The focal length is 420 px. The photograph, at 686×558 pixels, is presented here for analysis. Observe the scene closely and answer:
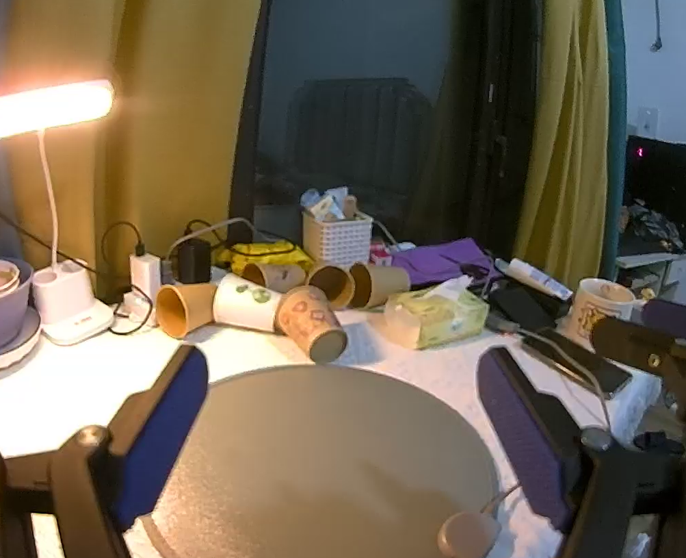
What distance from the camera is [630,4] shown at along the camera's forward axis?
145.6 centimetres

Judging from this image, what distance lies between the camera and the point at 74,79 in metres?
0.386

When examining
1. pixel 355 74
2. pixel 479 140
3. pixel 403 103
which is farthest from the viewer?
pixel 479 140

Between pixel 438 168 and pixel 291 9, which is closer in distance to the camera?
pixel 291 9

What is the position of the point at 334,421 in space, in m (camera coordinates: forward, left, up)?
(0.395, 0.008, -0.140)

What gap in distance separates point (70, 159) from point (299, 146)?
1.585ft

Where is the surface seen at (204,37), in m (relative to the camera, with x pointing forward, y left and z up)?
(0.487, 0.193, 0.330)

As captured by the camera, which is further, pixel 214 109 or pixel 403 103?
pixel 403 103

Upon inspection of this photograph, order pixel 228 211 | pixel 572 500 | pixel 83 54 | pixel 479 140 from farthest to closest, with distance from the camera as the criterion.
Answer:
pixel 479 140, pixel 228 211, pixel 83 54, pixel 572 500

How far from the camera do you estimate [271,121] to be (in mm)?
751

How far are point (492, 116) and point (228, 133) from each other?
34.59 inches

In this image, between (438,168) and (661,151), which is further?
(661,151)

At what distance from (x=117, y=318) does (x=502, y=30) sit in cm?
127.7

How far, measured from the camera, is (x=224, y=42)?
20.00 inches

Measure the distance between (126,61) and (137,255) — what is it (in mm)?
272

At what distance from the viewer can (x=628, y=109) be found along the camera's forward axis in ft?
5.321

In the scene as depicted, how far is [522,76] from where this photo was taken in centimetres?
109.2

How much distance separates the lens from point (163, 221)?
0.578m

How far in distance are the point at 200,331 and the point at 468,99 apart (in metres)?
1.073

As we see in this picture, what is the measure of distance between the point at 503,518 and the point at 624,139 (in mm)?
1210

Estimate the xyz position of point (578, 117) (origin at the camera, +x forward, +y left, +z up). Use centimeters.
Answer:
(104.0, -70.7, 46.6)

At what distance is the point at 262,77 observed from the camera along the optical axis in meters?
0.654

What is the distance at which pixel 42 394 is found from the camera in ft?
1.141
